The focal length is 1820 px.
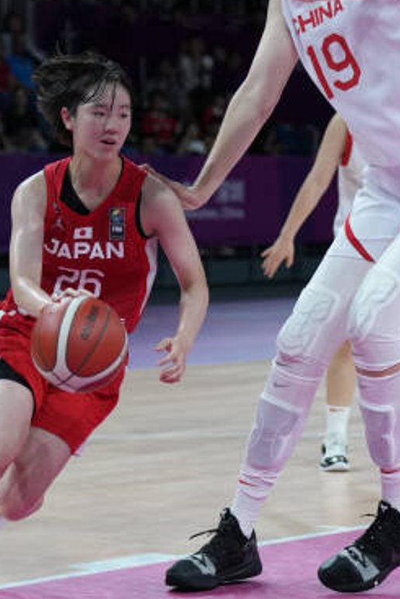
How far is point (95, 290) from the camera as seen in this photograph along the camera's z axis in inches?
234

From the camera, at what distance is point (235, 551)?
598 centimetres

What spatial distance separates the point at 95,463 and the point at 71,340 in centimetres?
332

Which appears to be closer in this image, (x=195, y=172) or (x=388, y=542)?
(x=388, y=542)

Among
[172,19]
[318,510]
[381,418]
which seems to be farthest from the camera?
[172,19]

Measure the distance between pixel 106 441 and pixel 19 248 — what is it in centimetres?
367

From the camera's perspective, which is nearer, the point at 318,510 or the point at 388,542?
the point at 388,542

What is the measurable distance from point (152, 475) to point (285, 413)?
2.40 metres

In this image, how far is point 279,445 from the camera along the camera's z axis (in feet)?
19.7

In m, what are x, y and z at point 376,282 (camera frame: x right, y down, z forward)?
(0.54, -0.05, 5.56)

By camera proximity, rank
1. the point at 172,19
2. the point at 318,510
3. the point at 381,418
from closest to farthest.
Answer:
the point at 381,418 → the point at 318,510 → the point at 172,19

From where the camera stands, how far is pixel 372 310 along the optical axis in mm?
5532

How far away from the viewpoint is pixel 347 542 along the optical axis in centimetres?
668

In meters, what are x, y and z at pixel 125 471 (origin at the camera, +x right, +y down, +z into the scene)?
(-0.34, 0.79, 8.37)

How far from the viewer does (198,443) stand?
929 centimetres

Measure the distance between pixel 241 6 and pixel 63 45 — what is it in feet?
17.9

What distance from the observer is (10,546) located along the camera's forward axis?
6.61 meters

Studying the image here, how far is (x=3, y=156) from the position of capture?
17934 mm

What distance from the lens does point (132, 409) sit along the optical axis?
10.5 metres

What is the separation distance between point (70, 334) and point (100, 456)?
3.53 meters

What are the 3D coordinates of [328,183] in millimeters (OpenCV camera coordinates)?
(576, -523, 8160)

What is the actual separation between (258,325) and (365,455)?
7414mm

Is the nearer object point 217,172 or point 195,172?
point 217,172
